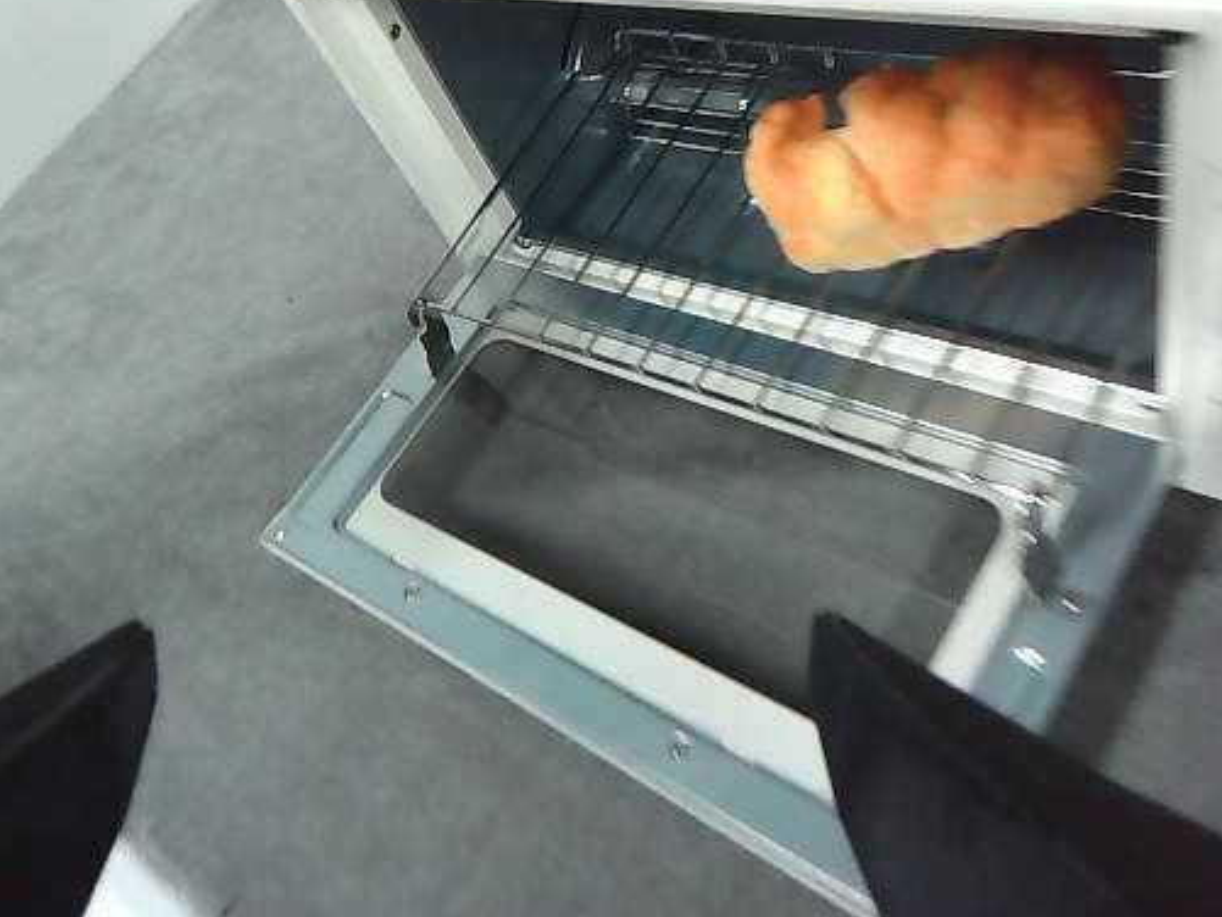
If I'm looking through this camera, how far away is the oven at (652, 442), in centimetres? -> Approximately 45.3 centimetres.
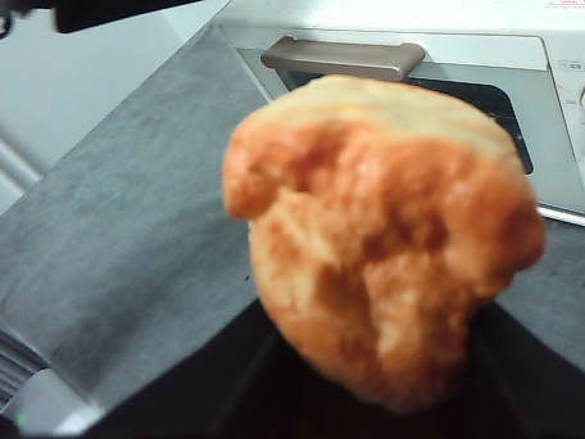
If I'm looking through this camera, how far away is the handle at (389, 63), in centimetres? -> Approximately 36.0 centimetres.
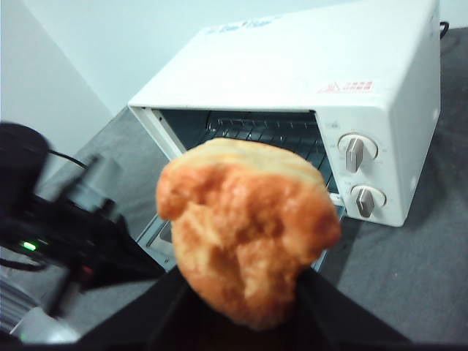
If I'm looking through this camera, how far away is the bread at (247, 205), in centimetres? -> Approximately 7.7 centimetres.
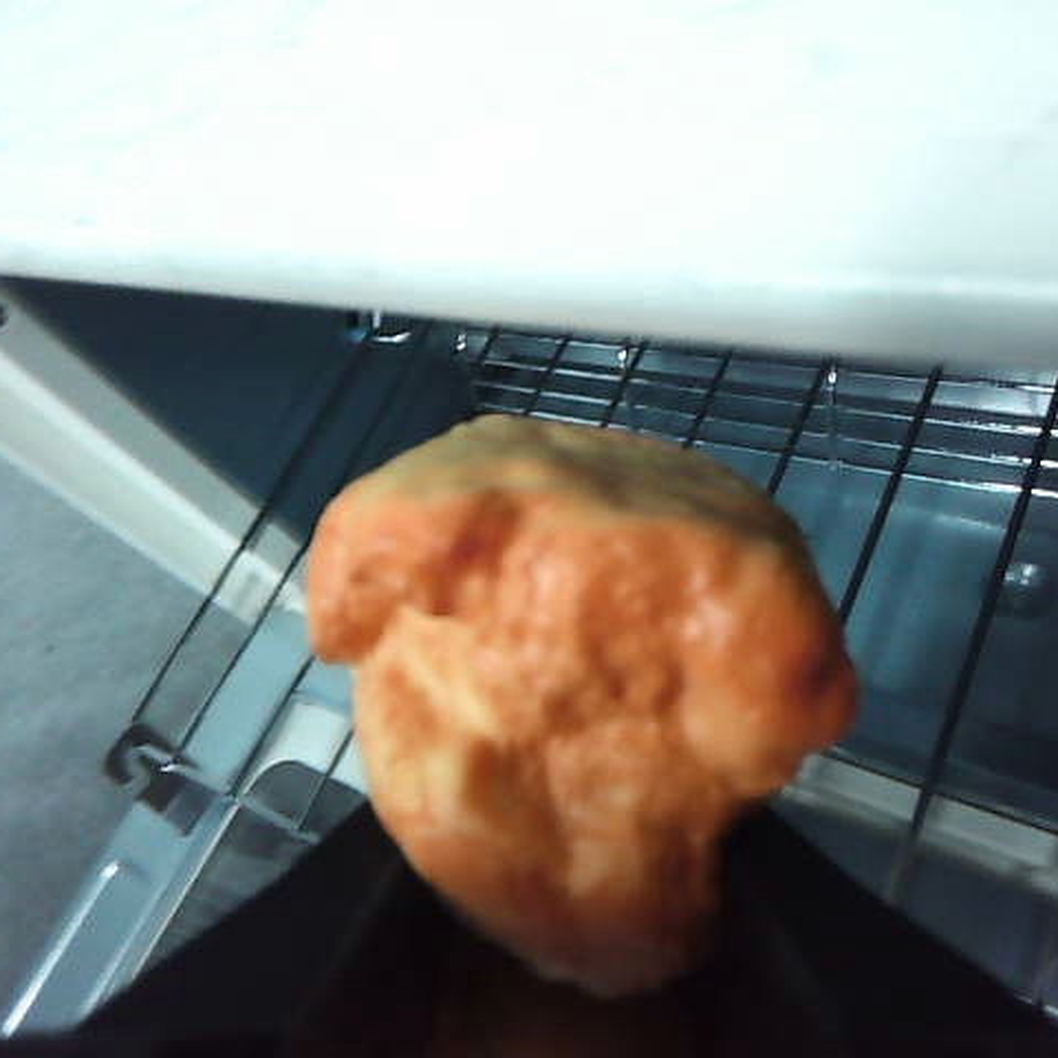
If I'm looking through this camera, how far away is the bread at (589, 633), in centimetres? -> Approximately 7.8 centimetres.
